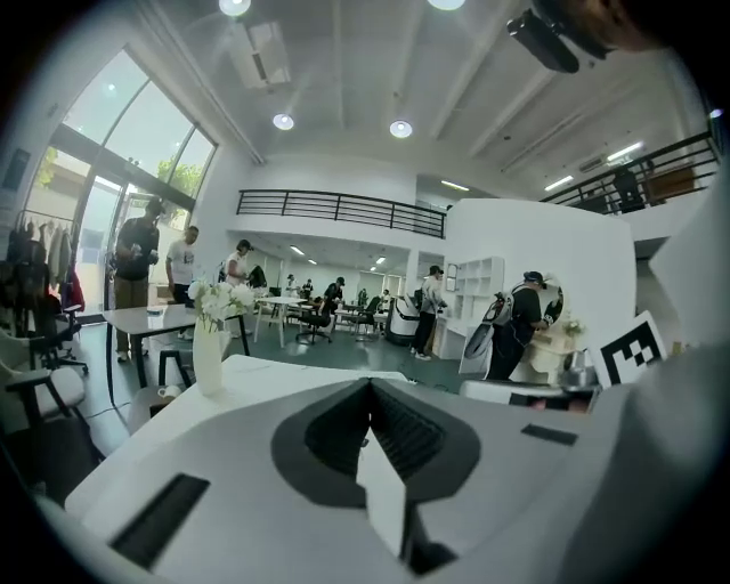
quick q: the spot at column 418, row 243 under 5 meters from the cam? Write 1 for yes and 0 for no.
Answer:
1
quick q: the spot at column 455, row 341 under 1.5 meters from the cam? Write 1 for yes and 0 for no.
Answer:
0
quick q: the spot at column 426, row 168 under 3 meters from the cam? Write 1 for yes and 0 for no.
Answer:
0
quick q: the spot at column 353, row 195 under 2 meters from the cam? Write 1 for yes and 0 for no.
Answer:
0
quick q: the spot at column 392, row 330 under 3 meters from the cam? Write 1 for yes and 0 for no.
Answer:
0
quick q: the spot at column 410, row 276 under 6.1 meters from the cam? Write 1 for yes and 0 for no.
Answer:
1
